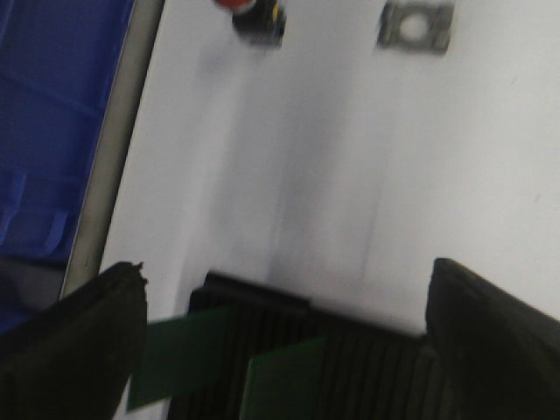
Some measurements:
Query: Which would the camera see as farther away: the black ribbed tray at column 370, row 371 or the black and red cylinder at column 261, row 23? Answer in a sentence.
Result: The more distant is the black and red cylinder.
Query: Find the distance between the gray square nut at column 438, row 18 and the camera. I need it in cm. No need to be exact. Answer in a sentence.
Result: The gray square nut at column 438, row 18 sits about 32 cm away.
